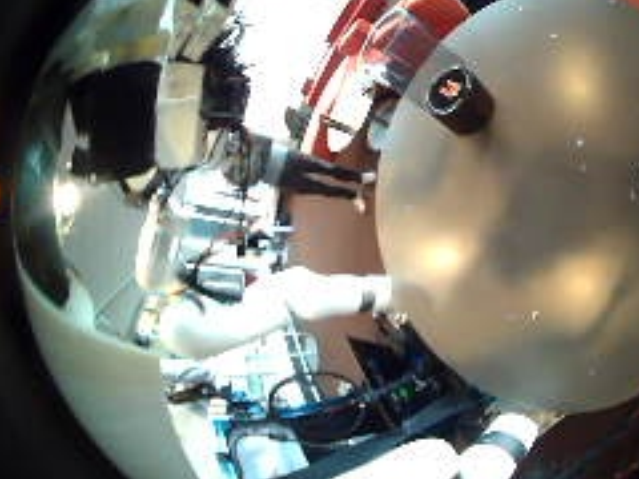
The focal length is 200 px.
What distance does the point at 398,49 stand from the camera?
186mm

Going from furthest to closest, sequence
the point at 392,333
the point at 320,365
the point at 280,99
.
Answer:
the point at 280,99
the point at 320,365
the point at 392,333

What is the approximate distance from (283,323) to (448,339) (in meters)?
0.34

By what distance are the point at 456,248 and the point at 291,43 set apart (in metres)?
5.20

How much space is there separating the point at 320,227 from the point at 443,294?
114.25 inches

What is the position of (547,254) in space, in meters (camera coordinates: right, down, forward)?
(0.312, 0.037, 0.164)

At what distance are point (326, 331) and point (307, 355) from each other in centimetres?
99.5

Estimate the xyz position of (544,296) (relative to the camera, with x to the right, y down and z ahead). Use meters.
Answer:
(0.304, 0.100, 0.163)

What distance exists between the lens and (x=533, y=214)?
18.3 centimetres

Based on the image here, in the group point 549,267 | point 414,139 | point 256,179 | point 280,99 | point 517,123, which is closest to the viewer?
point 549,267

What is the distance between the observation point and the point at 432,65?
193mm

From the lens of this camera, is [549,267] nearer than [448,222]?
Yes

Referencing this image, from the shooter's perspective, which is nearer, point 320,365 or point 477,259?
point 477,259

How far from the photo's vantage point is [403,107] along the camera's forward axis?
483 mm

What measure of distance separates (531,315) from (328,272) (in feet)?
8.58

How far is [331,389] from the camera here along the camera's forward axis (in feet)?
8.19

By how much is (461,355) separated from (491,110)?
477mm

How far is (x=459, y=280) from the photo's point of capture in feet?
1.02

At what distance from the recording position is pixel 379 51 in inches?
7.92

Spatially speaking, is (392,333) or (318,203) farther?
(318,203)

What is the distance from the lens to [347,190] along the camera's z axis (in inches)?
78.11

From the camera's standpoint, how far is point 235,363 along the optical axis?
333.8 centimetres

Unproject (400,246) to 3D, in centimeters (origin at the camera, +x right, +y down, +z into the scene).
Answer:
(19.9, 2.0, 47.0)
